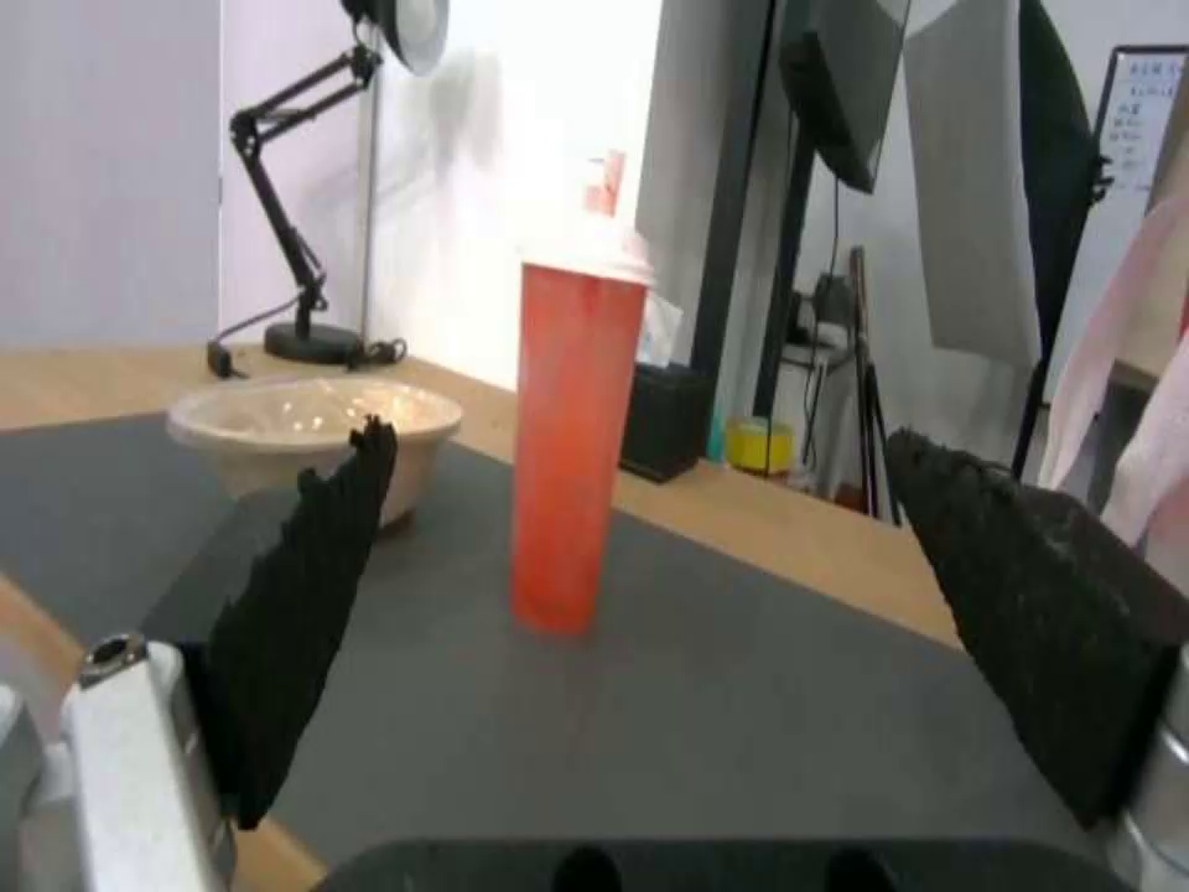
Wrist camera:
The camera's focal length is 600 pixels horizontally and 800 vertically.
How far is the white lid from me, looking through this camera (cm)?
33.8 cm
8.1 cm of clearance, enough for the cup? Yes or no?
Yes
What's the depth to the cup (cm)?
33.8 cm
